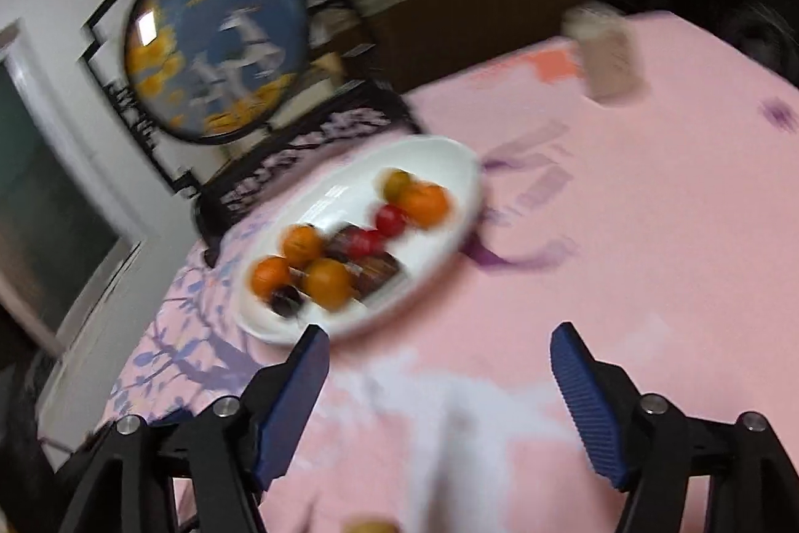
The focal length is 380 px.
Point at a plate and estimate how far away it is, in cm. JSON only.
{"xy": [347, 195], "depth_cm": 41.5}
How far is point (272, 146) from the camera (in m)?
0.514
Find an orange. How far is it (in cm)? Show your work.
Position in the image: (425, 204)
Endpoints: (409, 186), (443, 220)
Size in the image = √((443 − 409)² + (220 − 186)²) = 48 px
Real size ≈ 3.9 cm
Depth = focal length × real size ÷ size in the image = 380 × 3.9 ÷ 48 = 30.9 cm
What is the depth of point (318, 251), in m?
0.320
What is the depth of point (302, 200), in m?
0.418
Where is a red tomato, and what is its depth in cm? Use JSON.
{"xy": [391, 220], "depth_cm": 30.8}
